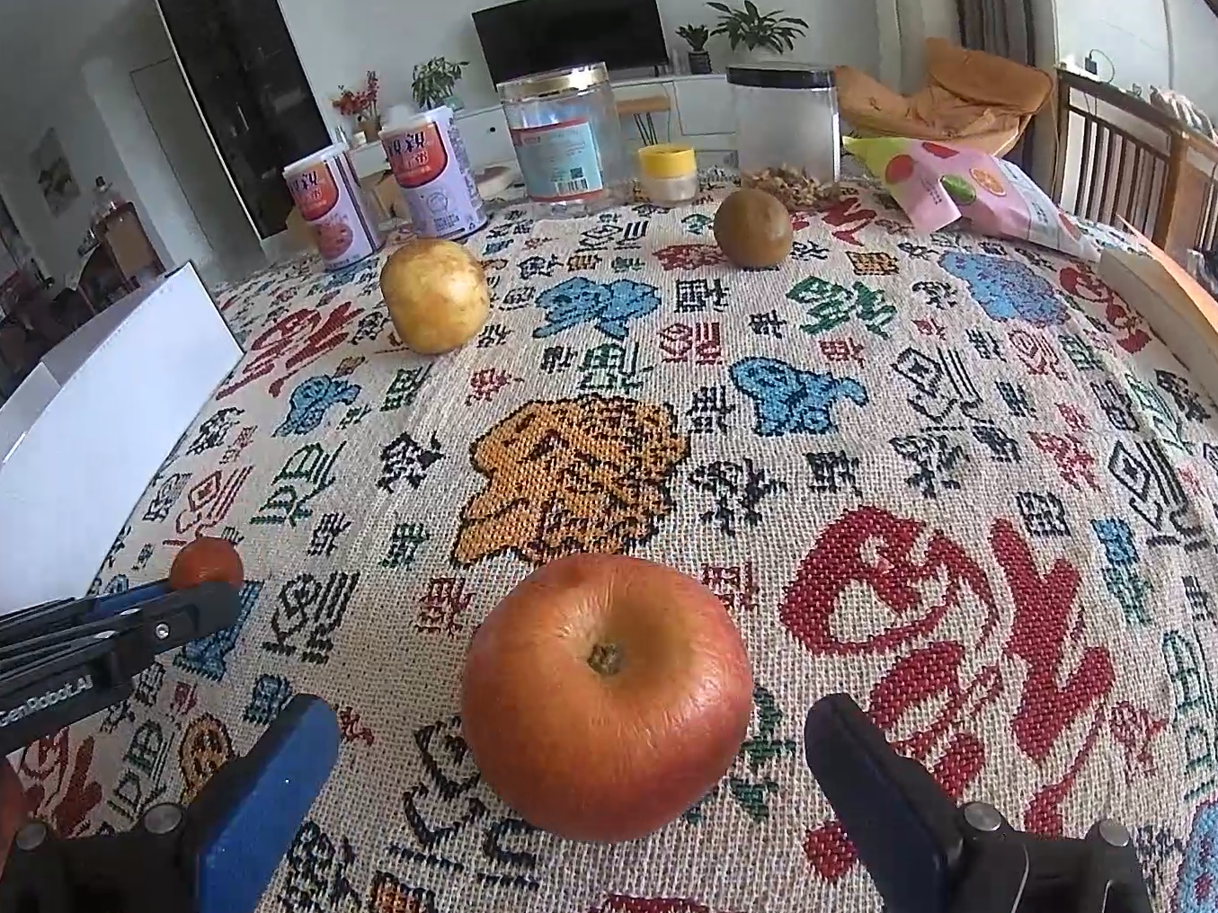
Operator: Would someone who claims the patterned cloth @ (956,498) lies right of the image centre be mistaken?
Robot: no
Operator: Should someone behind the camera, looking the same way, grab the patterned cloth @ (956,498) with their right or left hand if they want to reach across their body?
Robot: left
